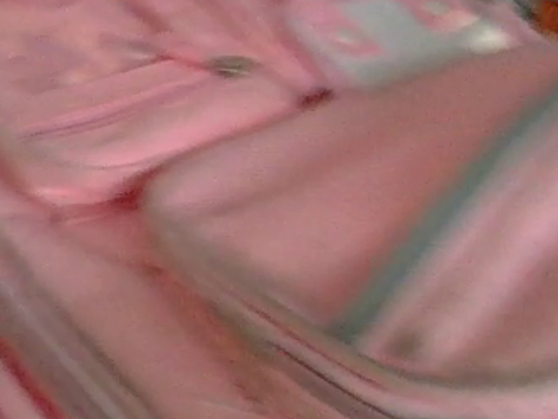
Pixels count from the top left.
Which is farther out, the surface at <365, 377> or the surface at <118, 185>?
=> Looks like the surface at <118, 185>.
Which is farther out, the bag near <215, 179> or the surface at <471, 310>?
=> Looks like the bag near <215, 179>.
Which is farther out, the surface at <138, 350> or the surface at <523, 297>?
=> Looks like the surface at <138, 350>.
